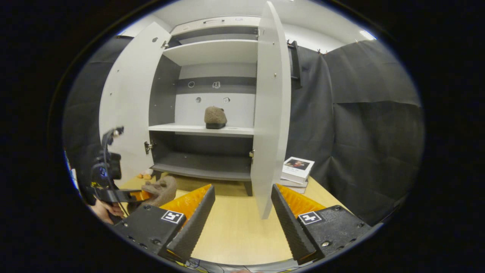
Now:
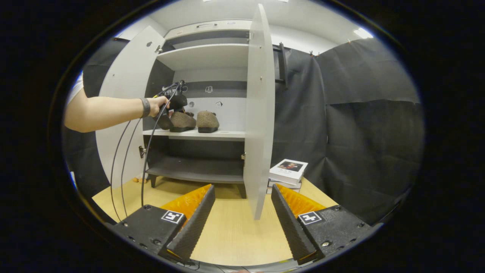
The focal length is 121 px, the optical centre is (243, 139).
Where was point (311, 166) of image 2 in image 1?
[317, 165]
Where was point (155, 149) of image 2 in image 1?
[160, 145]
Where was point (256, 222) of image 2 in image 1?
[262, 220]
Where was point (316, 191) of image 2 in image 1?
[321, 190]
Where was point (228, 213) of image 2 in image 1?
[234, 211]
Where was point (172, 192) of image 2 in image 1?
[177, 188]
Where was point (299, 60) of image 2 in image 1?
[307, 58]
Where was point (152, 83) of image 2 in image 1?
[159, 78]
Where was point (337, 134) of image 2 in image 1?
[343, 134]
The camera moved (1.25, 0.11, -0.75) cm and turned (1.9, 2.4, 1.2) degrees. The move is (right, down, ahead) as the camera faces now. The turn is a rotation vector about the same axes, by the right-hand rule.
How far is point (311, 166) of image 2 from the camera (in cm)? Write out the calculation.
In image 1: (317, 165)
Lens distortion: too large to triangulate
Depth by eye ≈ 99.7 cm
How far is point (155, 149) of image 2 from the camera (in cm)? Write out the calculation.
In image 1: (160, 145)
Lens distortion: too large to triangulate
Depth by eye ≈ 51.8 cm
